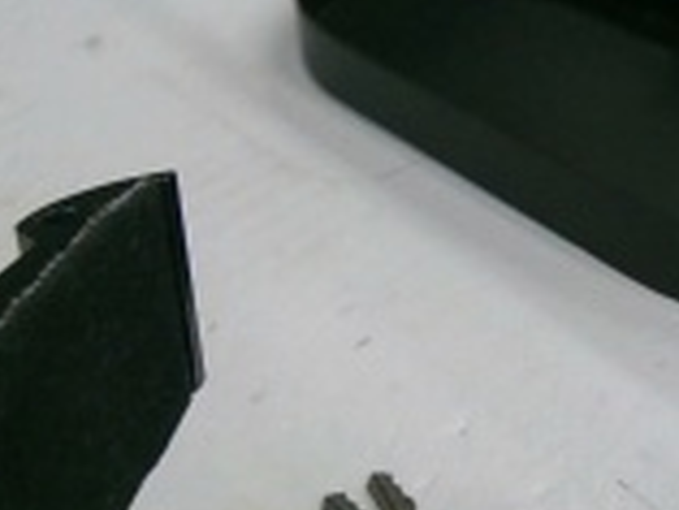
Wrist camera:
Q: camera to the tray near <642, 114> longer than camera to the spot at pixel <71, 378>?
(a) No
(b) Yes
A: b
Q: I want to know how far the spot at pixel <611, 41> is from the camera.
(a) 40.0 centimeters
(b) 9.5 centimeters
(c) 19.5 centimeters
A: a
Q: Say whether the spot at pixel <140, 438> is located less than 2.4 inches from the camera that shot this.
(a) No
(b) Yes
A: a
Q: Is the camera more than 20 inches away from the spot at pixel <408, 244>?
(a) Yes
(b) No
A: b
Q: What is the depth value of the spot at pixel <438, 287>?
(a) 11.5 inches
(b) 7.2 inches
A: a
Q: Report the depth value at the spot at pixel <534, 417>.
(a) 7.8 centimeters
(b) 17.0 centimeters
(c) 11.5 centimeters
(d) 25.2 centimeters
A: d
